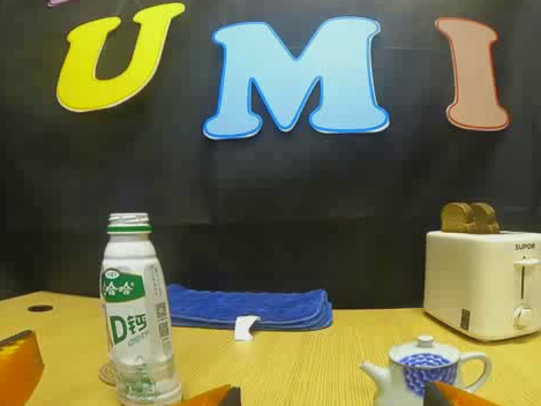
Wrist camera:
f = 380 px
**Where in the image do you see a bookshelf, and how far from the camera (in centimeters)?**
This image doesn't seem to have a bookshelf in it.

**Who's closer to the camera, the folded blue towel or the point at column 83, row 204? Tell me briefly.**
Going with the folded blue towel.

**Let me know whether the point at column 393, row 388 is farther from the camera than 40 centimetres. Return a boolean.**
False

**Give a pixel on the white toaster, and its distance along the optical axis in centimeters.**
column 485, row 283, 41 centimetres

